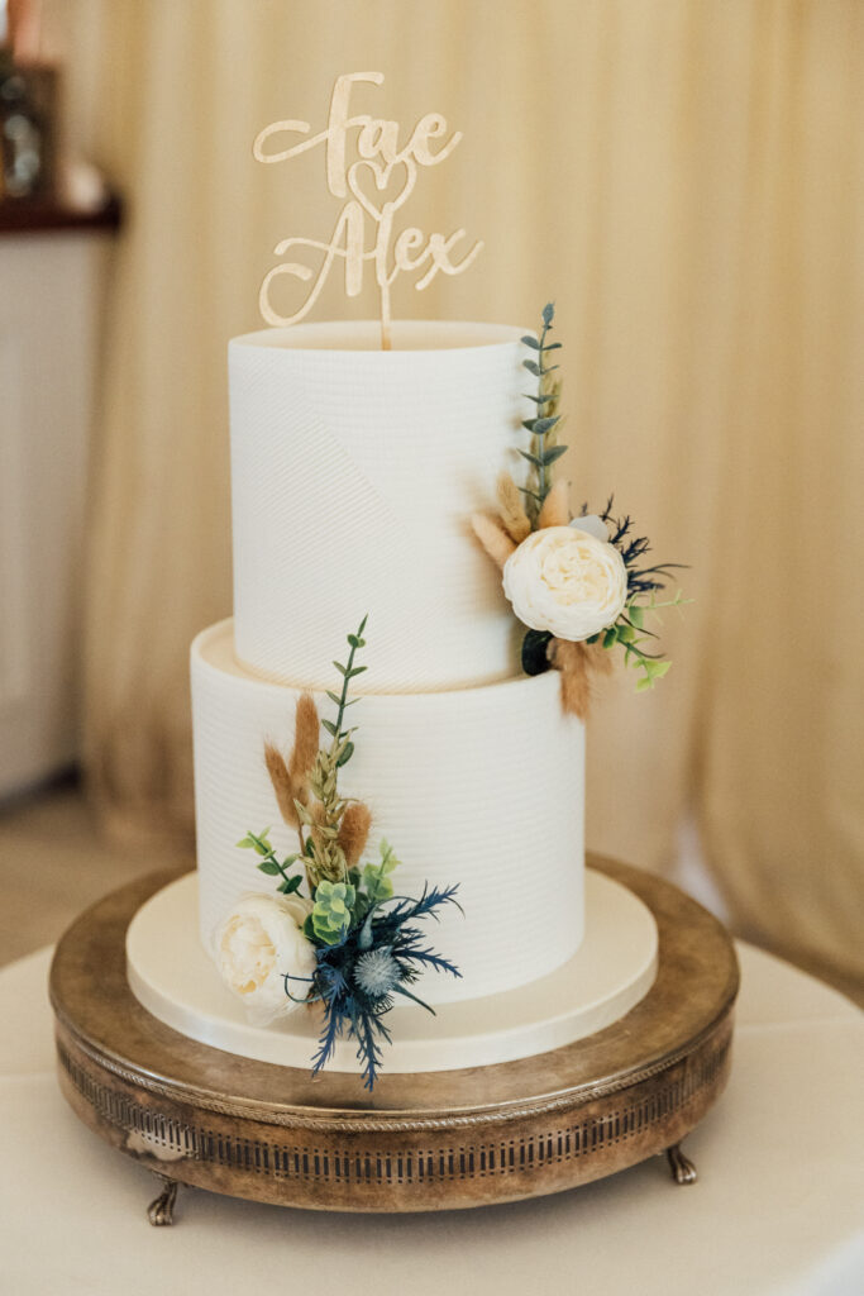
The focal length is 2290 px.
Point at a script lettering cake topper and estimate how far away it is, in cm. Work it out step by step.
Location: (364, 203)
Edges: (370, 72), (382, 347)
Apparent size = √((382 - 370)² + (347 - 72)²) = 275 px
Actual size ≈ 15.0 cm
Depth = focal length · actual size / apparent size = 2290 · 15.0 / 275 = 124.9 cm
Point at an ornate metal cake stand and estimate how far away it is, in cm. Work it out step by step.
Location: (402, 1111)
Edges: (66, 1095), (724, 1080)
Apparent size = √((724 - 66)² + (1095 - 1080)²) = 658 px
Actual size ≈ 33.7 cm
Depth = focal length · actual size / apparent size = 2290 · 33.7 / 658 = 117.3 cm
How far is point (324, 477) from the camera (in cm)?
119.7
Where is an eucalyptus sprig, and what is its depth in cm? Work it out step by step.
Location: (328, 780)
Edges: (315, 884), (364, 616)
Apparent size = √((364 - 315)² + (884 - 616)²) = 272 px
Actual size ≈ 13.8 cm
Depth = focal length · actual size / apparent size = 2290 · 13.8 / 272 = 116.2 cm
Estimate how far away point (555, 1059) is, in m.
1.19
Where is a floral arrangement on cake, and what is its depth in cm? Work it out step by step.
Location: (335, 905)
Edges: (347, 637), (367, 1087)
Apparent size = √((367 - 347)² + (1087 - 637)²) = 450 px
Actual size ≈ 23.0 cm
Depth = focal length · actual size / apparent size = 2290 · 23.0 / 450 = 117.0 cm
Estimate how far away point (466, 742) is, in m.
1.20
